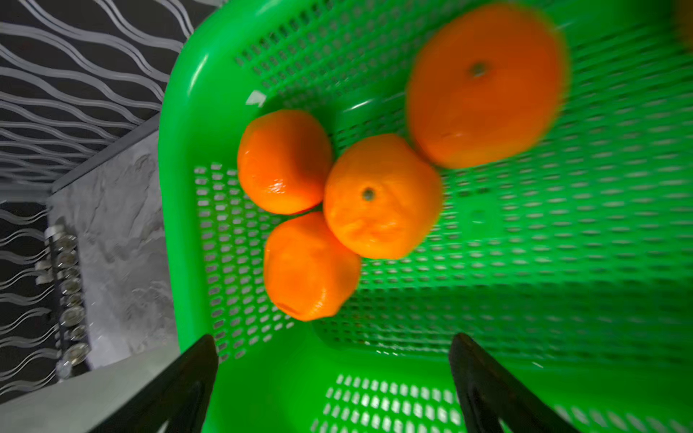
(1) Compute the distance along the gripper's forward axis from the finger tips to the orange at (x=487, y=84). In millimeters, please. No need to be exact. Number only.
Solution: 65
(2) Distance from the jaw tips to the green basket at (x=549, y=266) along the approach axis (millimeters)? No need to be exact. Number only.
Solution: 55
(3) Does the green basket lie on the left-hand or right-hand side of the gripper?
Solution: right
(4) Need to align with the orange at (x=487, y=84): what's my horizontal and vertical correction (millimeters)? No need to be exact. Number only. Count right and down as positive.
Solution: [+70, -87]
